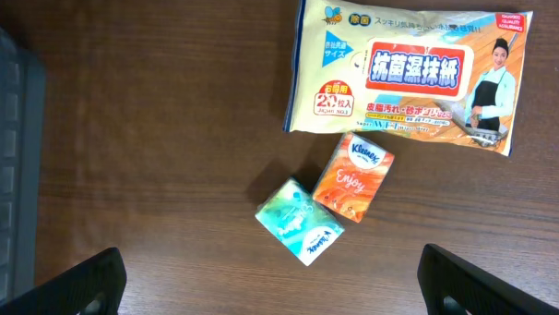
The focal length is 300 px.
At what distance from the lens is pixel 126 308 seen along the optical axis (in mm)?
339

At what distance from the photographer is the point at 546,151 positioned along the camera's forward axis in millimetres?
303

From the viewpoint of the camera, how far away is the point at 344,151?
11.39 inches

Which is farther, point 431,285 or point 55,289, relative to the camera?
point 431,285

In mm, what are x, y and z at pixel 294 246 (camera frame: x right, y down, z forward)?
(15, 87, 295)

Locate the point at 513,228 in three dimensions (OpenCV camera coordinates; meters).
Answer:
(0.238, 0.072, 0.307)

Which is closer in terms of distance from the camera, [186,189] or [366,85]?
[366,85]

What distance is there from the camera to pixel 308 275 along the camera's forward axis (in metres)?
0.323

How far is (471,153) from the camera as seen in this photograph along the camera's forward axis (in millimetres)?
308

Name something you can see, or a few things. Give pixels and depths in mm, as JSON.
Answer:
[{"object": "teal pack", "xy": [301, 224], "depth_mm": 294}, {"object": "orange pack", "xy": [353, 177], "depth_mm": 290}]

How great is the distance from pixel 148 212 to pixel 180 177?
0.182 feet

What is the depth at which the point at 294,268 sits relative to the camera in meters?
0.324

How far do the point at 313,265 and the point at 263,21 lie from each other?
0.879ft

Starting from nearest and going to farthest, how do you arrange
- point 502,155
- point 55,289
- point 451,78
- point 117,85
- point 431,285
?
1. point 55,289
2. point 431,285
3. point 451,78
4. point 502,155
5. point 117,85

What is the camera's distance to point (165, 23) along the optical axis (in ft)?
1.084

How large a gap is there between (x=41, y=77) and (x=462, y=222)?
48.8cm

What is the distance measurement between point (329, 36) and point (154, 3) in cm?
20.3

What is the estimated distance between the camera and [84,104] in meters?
0.338
